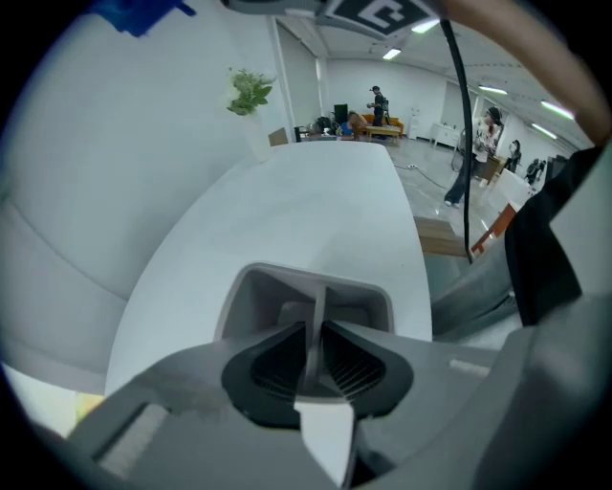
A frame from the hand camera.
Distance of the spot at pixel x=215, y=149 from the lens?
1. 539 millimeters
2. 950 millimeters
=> 1
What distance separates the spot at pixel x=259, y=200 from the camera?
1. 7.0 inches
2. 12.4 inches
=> 2
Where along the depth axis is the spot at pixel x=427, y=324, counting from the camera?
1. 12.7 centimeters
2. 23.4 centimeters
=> 1
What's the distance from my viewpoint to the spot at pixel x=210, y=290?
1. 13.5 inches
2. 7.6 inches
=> 2
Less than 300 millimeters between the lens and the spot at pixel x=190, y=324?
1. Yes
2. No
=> 1
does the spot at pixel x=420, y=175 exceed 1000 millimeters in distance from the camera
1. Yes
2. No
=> 1
